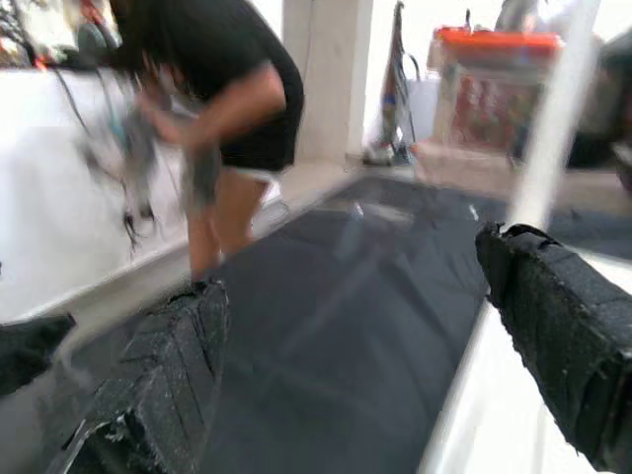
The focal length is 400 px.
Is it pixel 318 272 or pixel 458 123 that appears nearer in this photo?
pixel 318 272

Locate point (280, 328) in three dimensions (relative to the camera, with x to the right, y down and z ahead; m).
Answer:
(-0.030, 0.086, 0.361)

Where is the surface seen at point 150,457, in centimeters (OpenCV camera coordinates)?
(-2.6, 3.6, 6.3)

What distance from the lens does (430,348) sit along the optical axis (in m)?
0.367

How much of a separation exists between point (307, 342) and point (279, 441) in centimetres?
10.3

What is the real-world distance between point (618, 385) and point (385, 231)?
56.2 cm

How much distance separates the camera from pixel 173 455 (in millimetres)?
69

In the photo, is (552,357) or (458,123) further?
(458,123)

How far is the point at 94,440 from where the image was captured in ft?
0.193

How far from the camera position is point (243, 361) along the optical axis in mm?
315

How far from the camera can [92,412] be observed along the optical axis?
0.199 feet

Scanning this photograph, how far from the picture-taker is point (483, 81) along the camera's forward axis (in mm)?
941

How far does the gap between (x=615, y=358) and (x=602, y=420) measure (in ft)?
0.039

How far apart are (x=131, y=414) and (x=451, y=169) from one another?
1.059m

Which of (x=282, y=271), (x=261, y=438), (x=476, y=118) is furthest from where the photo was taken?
(x=476, y=118)

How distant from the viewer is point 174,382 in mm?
72

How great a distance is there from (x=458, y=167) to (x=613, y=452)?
1029 millimetres

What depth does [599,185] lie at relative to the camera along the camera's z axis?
87.3cm

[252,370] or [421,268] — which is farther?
[421,268]

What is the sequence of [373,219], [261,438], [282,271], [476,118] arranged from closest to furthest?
[261,438] < [282,271] < [373,219] < [476,118]

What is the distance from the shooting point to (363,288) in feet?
1.466

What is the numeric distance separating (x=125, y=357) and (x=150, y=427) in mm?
14

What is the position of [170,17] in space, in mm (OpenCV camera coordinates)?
(-328, -493, 903)
